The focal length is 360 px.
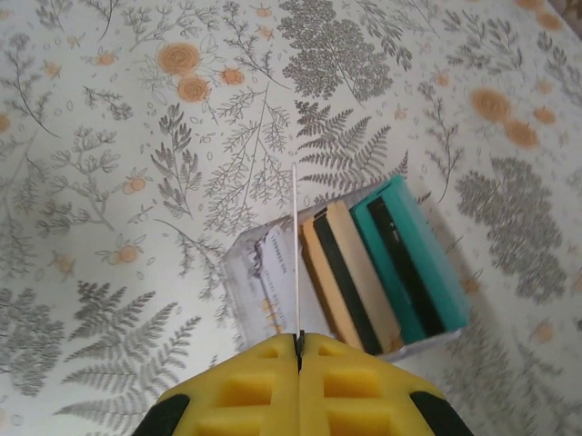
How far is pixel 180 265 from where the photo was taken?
0.26 metres

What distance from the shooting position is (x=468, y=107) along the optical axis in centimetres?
34.1

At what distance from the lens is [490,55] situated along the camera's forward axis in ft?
1.22

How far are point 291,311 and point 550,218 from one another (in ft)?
0.80

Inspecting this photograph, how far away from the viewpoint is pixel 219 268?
26.2 cm

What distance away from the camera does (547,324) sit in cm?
26.6

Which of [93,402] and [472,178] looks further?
[472,178]

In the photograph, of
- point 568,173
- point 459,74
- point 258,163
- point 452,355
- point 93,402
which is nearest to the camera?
point 93,402

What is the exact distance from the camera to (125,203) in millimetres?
276

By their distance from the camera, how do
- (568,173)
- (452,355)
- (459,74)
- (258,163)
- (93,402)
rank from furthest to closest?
(459,74), (568,173), (258,163), (452,355), (93,402)

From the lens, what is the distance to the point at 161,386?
9.04 inches

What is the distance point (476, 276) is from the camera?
0.905 feet

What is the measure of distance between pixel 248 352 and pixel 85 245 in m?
0.23

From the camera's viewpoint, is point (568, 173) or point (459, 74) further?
point (459, 74)

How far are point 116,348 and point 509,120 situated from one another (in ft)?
1.27

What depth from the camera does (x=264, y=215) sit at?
0.922ft

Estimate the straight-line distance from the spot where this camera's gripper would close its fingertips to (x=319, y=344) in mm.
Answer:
14

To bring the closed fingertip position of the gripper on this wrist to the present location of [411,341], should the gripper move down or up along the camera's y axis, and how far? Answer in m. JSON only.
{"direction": "down", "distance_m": 0.035}

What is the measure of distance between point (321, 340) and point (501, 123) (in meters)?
0.34

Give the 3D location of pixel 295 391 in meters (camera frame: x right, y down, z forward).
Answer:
(0.000, 0.031, 0.063)

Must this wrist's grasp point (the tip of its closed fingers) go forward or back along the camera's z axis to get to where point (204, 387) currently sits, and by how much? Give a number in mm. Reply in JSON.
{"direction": "back", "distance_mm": 28}

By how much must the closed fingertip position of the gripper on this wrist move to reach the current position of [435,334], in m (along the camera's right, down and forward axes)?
(0.077, 0.029, 0.101)

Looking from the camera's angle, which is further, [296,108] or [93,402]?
[296,108]

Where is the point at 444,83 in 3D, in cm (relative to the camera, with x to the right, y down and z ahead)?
(15.0, -13.4, 35.1)

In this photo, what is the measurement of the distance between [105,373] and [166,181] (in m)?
0.14

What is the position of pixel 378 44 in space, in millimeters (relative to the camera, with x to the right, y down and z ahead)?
(88, -180, 365)

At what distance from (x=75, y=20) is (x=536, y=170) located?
46.0 cm
